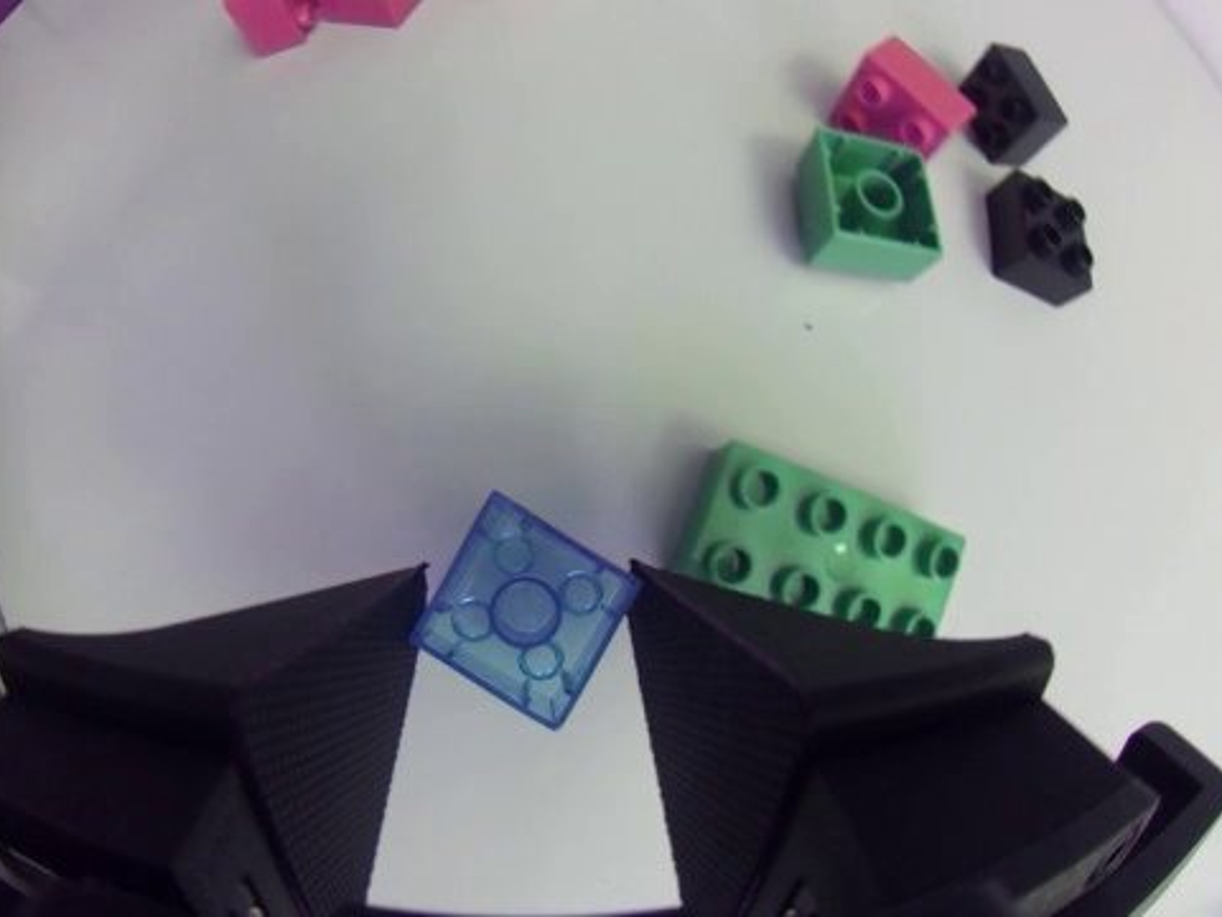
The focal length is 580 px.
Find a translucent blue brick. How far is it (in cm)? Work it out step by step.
Pixel: (530, 607)
Edge pixels: (450, 566), (599, 655)
Size in the image = √((599 - 450)² + (655 - 566)²) = 174 px
True size ≈ 2.8 cm
Distance = focal length · true size / size in the image = 580 · 2.8 / 174 = 9.3 cm
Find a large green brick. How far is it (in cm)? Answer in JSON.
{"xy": [795, 538], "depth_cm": 10.7}
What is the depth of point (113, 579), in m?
0.136
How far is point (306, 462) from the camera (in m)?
0.136
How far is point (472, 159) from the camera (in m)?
0.145
